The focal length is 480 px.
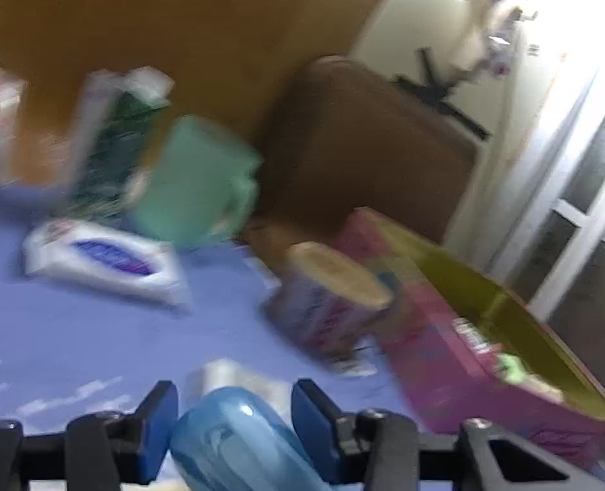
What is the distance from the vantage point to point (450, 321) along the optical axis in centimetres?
35.1

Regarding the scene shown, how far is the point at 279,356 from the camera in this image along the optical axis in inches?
12.58

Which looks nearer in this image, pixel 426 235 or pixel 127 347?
pixel 127 347

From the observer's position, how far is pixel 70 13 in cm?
35.7

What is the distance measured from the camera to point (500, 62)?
553mm

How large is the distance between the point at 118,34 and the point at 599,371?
76.4 cm

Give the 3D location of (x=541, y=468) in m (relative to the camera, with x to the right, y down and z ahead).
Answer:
(0.049, 0.043, 0.080)

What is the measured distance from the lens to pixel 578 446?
14.76 inches

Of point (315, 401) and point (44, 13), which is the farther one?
point (44, 13)

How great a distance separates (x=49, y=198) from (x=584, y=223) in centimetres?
73.3

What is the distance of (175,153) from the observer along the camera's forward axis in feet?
1.25

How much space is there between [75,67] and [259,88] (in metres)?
0.19

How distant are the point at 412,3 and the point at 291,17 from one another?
0.560 feet

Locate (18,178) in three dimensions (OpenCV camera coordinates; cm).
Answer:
(-23.7, -6.1, 35.0)

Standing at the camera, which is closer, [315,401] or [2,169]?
[315,401]

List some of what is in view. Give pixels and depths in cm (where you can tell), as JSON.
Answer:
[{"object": "green carton", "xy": [110, 143], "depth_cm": 30.8}, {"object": "open pink box", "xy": [488, 342]}, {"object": "case", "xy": [251, 457], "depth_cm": 10.7}, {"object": "green mug", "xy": [200, 182], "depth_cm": 38.4}, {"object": "paper tub", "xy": [322, 303], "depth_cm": 34.2}]

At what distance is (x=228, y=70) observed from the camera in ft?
1.53

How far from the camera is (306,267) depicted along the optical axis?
352mm
